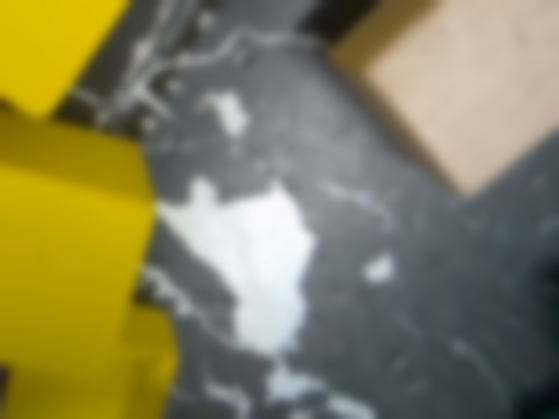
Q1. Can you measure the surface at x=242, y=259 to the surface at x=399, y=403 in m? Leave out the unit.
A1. 0.050

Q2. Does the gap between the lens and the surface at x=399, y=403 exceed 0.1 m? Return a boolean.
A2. true

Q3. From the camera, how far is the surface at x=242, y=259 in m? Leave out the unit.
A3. 0.113

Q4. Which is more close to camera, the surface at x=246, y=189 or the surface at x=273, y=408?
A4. surface at x=246, y=189

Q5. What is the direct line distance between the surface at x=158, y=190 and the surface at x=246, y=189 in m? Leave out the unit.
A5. 0.017

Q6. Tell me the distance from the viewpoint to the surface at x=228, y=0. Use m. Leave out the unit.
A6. 0.093

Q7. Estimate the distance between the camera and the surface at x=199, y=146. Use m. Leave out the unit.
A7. 0.101

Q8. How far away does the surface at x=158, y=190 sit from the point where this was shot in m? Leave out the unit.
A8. 0.102

